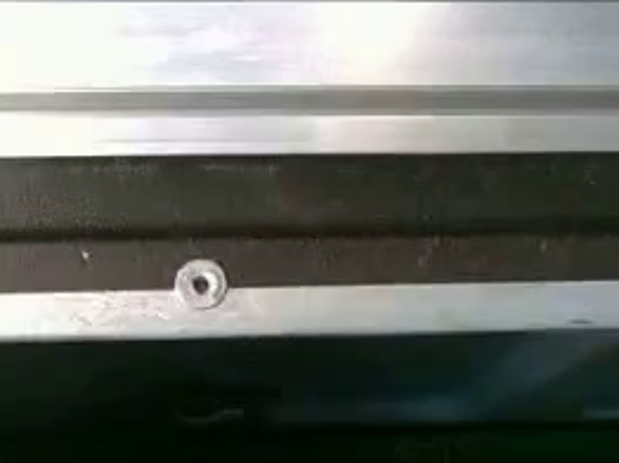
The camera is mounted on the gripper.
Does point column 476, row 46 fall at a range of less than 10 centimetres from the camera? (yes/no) no
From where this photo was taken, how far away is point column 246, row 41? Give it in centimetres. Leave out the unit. 29.4
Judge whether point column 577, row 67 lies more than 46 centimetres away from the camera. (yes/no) no
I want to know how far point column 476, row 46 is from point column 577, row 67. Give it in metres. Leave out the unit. 0.032
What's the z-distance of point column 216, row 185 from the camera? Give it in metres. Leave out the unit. 0.094
